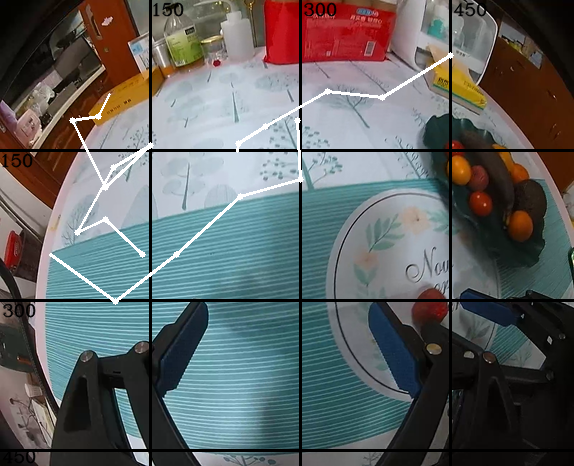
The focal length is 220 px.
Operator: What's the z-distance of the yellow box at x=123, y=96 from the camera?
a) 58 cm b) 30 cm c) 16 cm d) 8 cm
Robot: b
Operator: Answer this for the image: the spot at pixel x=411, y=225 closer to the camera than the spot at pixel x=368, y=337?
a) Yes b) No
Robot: b
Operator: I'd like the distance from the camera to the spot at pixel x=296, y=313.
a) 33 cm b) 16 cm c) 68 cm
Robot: b
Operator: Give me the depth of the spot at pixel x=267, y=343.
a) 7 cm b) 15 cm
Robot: b
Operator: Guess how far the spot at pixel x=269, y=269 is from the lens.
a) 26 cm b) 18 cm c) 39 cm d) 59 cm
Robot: b
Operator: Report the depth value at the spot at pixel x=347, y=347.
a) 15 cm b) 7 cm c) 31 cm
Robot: a
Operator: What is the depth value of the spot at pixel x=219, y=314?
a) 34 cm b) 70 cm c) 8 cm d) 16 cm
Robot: d
